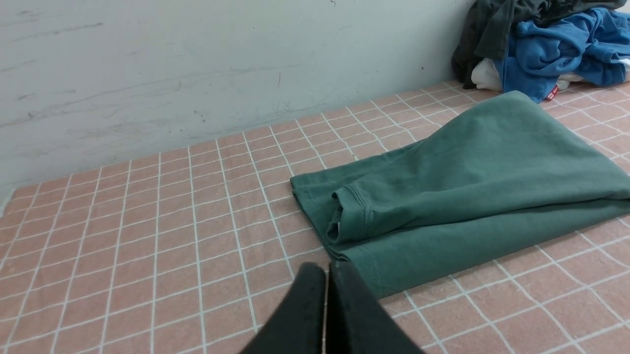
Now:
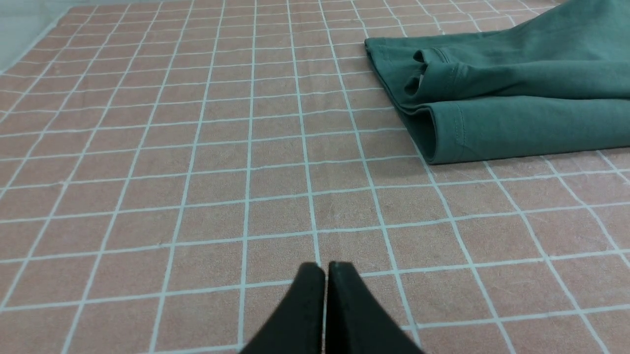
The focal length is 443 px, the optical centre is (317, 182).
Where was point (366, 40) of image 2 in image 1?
[291, 179]
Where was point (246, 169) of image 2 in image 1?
[202, 346]
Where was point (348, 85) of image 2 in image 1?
[282, 230]
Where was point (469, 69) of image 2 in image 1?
[374, 213]
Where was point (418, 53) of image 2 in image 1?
[334, 194]
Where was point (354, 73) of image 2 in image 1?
[285, 215]
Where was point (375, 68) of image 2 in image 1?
[302, 209]
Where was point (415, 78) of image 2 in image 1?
[334, 224]
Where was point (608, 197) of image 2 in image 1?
[506, 308]
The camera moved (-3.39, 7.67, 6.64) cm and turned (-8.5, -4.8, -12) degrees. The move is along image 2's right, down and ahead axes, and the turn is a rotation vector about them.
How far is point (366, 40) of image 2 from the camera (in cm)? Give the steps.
Match in image 1: (291, 179)
Lens distortion: small
Corrected for the turn = (291, 179) rotated by (8.5, 4.8, 12) degrees = (336, 112)
Shift in y = 112 - 40 = 72 px
Pixels from centre = 112 - 182 = -70 px
Depth = (focal length * move down - pixels from centre * move ahead) / shift = (443 * 7.67 - (-70) * 6.64) / 72 = (3397.81 - (-464.8)) / 72 = 3862.61 / 72 = 53.6 cm
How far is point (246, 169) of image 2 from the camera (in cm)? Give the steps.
Match in image 1: (202, 346)
Lens distortion: small
Corrected for the turn = (202, 346) rotated by (8.5, 4.8, 12) degrees = (221, 251)
Shift in y = 251 - 169 = 82 px
Pixels from centre = 251 - 182 = 69 px
Depth = (focal length * move down - pixels from centre * move ahead) / shift = (443 * 7.67 - 69 * 6.64) / 82 = (3397.81 - 458.16) / 82 = 2939.65 / 82 = 35.8 cm
